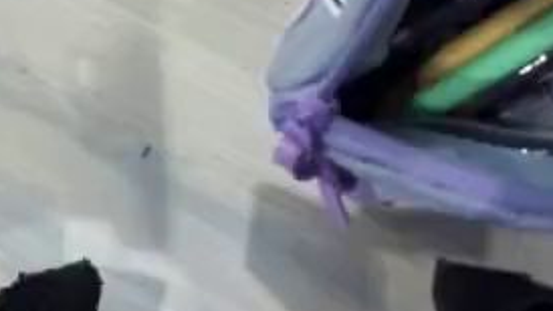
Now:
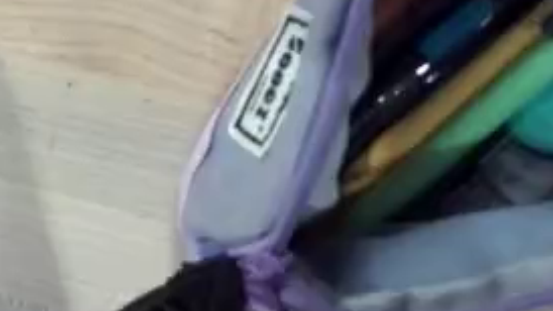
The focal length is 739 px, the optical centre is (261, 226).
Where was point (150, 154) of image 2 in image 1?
[261, 12]
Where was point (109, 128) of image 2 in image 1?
out of view
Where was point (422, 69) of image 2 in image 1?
out of view
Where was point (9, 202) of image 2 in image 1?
[132, 34]
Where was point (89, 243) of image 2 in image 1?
[192, 84]
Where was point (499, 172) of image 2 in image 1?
out of view
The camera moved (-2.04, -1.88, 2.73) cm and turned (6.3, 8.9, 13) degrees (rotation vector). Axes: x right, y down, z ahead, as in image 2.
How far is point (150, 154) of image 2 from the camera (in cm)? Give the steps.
Same point in image 1: (261, 12)
Lens distortion: small
With the camera's turn undone = (261, 12) rotated by (-6.3, -8.9, -13) degrees = (109, 113)
Shift in x = 109 - 150 = -41 px
Pixels from centre = 109 - 261 = -152 px
Depth = (focal length · move right - pixels from centre · move ahead) / shift = (739 · (-2.04) - (-152) · 2.73) / (-41) = (-1507.56 - (-414.96)) / (-41) = -1092.6 / (-41) = 26.6 cm
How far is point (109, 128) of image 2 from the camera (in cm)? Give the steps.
Same point in image 1: out of view, so can't triangulate
Depth ≈ 26.1 cm
